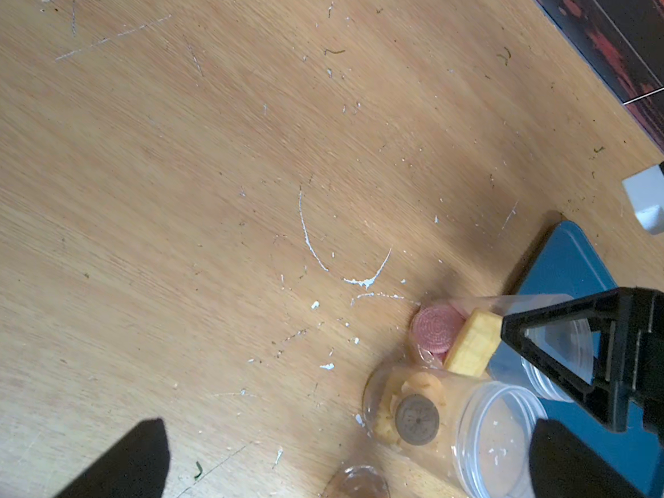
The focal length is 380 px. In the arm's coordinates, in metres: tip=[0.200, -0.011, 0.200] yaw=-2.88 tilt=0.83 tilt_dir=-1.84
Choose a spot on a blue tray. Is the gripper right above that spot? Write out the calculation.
Blue tray: at (569, 269)
Where the gripper would land: (204, 361)
Offset right in the image ≈ 0.405 m
Offset up in the image ≈ 0.077 m
Image right, in the arm's axes = (cos(yaw), sin(yaw)) = (cos(-2.88), sin(-2.88)) = (-0.966, -0.259)
Image up, in the arm's axes = (-sin(yaw), cos(yaw)) = (0.259, -0.966)
Move = offset right × image right + offset up × image up = 0.405 × (-0.966, -0.259) + 0.077 × (0.259, -0.966) = (-0.371, -0.179) m
New position = tip + move = (0.200, -0.011) + (-0.371, -0.179) = (-0.171, -0.190) m
Distance to move = √((-0.371)² + (-0.179)²) = 0.412 m
Lined up (within 0.02 m)? 0.412 ≥ 0.02, so no
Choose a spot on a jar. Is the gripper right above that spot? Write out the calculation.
Jar: at (455, 421)
Where the gripper would land: (204, 361)
Offset right in the image ≈ 0.132 m
Offset up in the image ≈ -0.030 m
Image right, in the arm's axes = (cos(yaw), sin(yaw)) = (cos(-2.88), sin(-2.88)) = (-0.966, -0.259)
Image up, in the arm's axes = (-sin(yaw), cos(yaw)) = (0.259, -0.966)
Move = offset right × image right + offset up × image up = 0.132 × (-0.966, -0.259) + (-0.030) × (0.259, -0.966) = (-0.135, -0.005) m
New position = tip + move = (0.200, -0.011) + (-0.135, -0.005) = (0.065, -0.016) m
Distance to move = √((-0.135)² + (-0.005)²) = 0.135 m
Lined up (within 0.02 m)? 0.135 ≥ 0.02, so no
